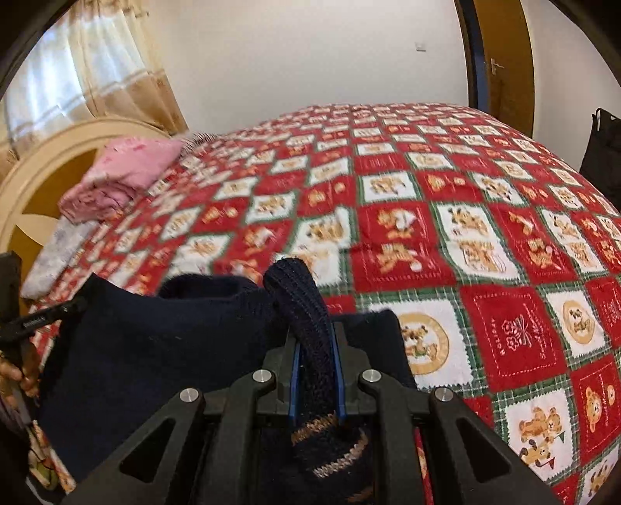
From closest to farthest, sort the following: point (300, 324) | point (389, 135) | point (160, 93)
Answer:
point (300, 324) < point (389, 135) < point (160, 93)

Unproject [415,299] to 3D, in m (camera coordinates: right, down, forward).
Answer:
(0.088, 0.028, 0.193)

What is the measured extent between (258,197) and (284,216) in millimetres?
102

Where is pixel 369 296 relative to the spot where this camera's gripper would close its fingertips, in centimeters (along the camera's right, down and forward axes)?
(4.9, -1.1, 7.8)

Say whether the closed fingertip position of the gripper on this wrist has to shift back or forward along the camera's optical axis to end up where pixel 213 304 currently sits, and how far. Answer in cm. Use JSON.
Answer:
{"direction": "forward", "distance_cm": 5.5}

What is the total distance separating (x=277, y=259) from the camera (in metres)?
0.276

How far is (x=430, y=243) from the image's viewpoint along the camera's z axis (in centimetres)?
23.5

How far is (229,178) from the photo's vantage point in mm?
506

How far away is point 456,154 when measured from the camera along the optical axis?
15.17 inches

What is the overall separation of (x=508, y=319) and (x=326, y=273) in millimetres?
183

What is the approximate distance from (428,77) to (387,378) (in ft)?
7.571

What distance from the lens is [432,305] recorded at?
7.25 inches

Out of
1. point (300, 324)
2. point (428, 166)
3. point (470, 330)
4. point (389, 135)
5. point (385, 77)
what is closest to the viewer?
point (300, 324)

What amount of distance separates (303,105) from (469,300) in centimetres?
193.1

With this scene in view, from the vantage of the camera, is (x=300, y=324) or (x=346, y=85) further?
(x=346, y=85)

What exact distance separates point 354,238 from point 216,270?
176mm

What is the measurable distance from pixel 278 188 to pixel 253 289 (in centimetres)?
28.1

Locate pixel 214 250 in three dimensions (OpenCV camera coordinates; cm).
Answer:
(-14.6, -2.5, 32.9)

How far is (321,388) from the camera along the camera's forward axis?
0.291 ft

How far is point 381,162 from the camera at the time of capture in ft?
1.295

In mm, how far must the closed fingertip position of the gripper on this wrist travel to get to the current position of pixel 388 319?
46

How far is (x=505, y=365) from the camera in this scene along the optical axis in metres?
0.128

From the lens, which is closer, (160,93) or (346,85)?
(160,93)

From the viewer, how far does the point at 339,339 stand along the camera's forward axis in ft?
0.317

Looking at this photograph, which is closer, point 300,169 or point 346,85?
point 300,169

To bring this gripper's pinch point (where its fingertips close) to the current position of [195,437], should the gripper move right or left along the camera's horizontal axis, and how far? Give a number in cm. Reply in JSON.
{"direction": "left", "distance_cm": 3.5}

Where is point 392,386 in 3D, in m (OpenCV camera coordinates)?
(0.026, 0.039, 0.068)
